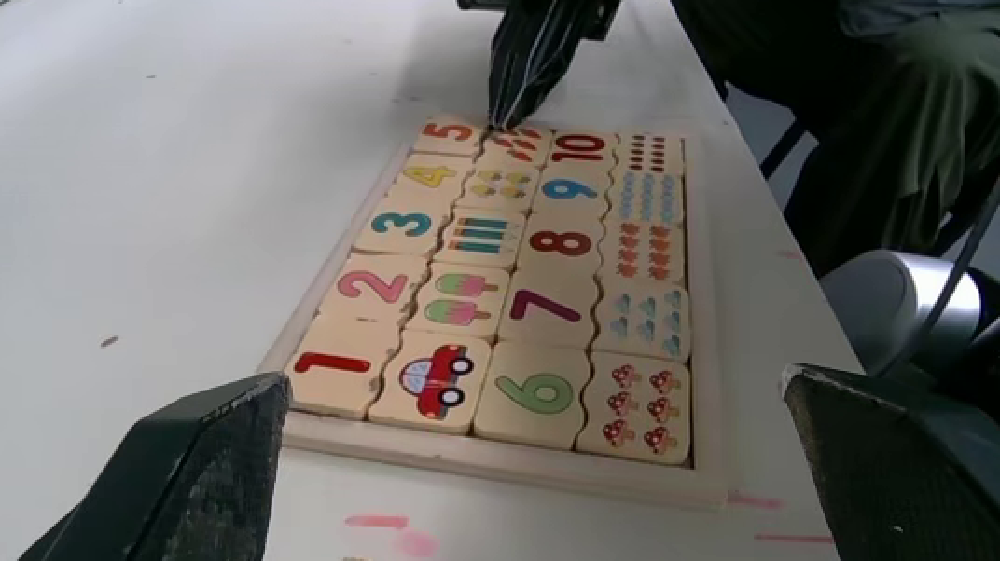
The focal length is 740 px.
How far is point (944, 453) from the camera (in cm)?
7.0
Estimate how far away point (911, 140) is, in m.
0.82
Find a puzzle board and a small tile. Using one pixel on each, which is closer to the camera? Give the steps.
Puzzle board: at (504, 323), depth ≈ 22.3 cm
Small tile: at (638, 397), depth ≈ 20.0 cm
Depths: 20.0 < 22.3
Closer: small tile
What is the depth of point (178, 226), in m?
0.28
